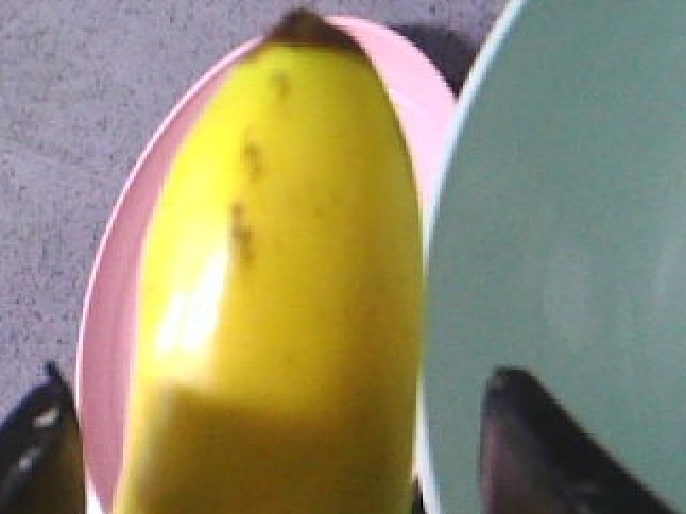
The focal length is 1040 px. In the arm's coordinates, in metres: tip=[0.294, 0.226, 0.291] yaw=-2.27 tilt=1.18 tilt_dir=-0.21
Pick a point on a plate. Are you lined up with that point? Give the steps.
Plate: at (423, 103)
Going straight down, the gripper lands at: (271, 449)
Offset right in the picture ≈ -0.074 m (as if seen from straight overhead; perspective puts the point's pixel right of the landing spot)
Offset up in the picture ≈ 0.158 m
Picture right, in the arm's axes = (cos(yaw), sin(yaw)) = (cos(-2.27), sin(-2.27)) = (-0.644, -0.765)
Picture up, in the arm's axes = (-sin(yaw), cos(yaw)) = (0.765, -0.644)
Move = offset right × picture right + offset up × picture up = -0.074 × (-0.644, -0.765) + 0.158 × (0.765, -0.644) = (0.169, -0.045) m
New position = tip + move = (0.294, 0.226) + (0.169, -0.045) = (0.463, 0.181) m
Length of the move = √(0.169² + (-0.045)²) = 0.175 m
Lined up (within 0.02 m)? 0.175 ≥ 0.02, so no
